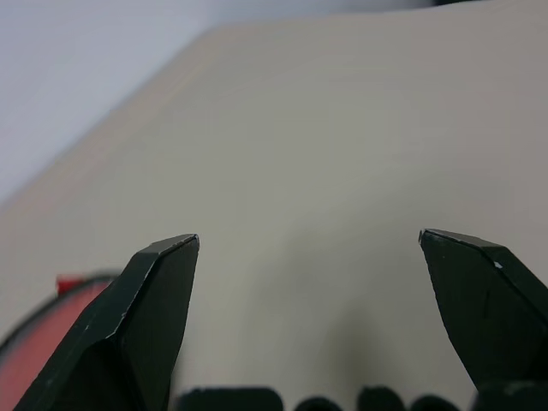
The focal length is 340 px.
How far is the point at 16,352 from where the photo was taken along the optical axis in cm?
20.8

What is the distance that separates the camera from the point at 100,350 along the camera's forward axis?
56 mm

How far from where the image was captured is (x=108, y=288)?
0.220 feet

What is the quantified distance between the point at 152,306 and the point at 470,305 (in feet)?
0.232

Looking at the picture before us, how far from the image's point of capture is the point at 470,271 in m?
0.078

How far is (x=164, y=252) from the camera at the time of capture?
78 millimetres

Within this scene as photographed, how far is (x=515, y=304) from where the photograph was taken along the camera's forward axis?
6.4cm

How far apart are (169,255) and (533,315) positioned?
2.92 inches

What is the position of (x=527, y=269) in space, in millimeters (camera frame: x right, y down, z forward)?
(54, 14, 70)

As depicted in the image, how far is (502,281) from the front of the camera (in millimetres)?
68

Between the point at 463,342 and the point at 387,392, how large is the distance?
3.9 centimetres

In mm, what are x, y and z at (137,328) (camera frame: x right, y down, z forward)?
(-24, 23, 62)

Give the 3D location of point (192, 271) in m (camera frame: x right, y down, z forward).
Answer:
(-0.022, 0.019, 0.095)

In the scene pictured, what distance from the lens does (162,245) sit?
0.086 metres

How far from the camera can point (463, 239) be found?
84 mm
